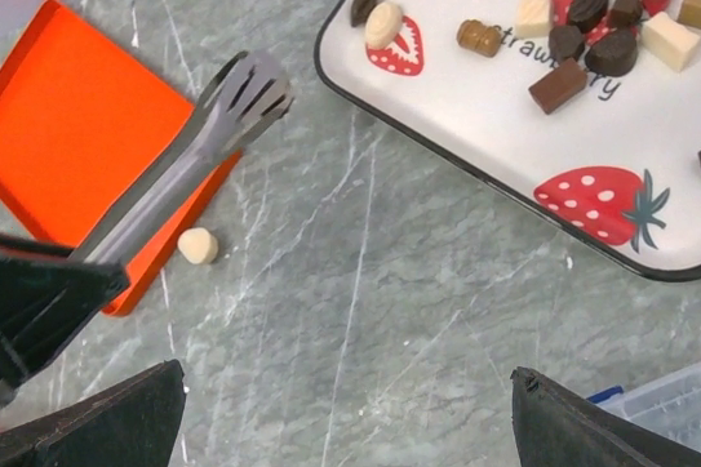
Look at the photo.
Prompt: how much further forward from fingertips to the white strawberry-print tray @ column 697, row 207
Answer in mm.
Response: 202

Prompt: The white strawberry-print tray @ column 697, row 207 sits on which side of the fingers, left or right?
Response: right

